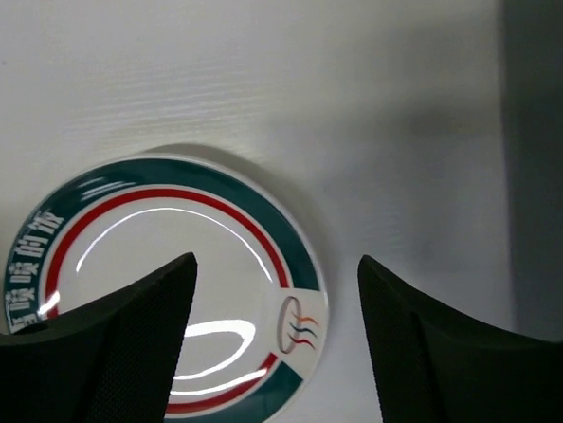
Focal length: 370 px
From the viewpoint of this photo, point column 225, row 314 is twenty-five centimetres away.
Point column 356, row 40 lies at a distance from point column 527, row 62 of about ten centimetres.
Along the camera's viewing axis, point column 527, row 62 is twenty centimetres out.
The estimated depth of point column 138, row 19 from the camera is twenty-two centimetres.
